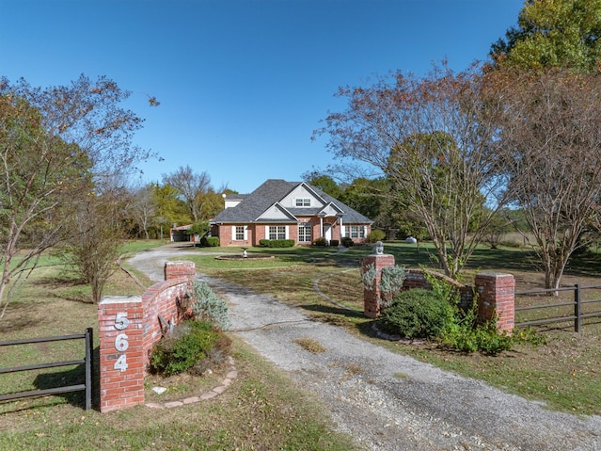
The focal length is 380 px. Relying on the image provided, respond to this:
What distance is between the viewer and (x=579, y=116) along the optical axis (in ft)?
35.4

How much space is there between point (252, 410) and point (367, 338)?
11.8ft

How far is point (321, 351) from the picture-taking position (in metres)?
6.66

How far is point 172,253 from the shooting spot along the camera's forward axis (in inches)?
1070

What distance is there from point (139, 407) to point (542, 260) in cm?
1284

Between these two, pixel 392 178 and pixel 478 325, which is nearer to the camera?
pixel 478 325

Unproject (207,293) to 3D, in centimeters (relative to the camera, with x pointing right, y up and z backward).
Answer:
(-166, -121, -669)

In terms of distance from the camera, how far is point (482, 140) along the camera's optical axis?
1020 centimetres

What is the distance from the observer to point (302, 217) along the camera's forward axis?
3641 centimetres

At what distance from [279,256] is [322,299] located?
547 inches

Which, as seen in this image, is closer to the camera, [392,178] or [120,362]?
[120,362]

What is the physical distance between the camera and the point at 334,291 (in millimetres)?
13077

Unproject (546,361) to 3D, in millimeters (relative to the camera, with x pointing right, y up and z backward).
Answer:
(4096, -2252, -6229)

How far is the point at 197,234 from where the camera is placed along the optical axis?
37.9 meters

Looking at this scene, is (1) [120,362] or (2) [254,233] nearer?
(1) [120,362]

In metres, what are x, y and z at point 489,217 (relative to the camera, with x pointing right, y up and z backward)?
(5.36, 0.24, -10.63)

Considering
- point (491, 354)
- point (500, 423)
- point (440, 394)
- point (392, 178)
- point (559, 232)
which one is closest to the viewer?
point (500, 423)

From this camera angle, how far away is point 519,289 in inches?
508

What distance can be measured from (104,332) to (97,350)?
2.72 m

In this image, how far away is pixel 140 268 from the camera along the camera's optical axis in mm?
19197

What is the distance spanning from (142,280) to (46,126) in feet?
32.0

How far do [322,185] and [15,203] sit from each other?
6011cm

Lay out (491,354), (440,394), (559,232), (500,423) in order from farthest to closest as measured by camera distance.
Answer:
(559,232)
(491,354)
(440,394)
(500,423)
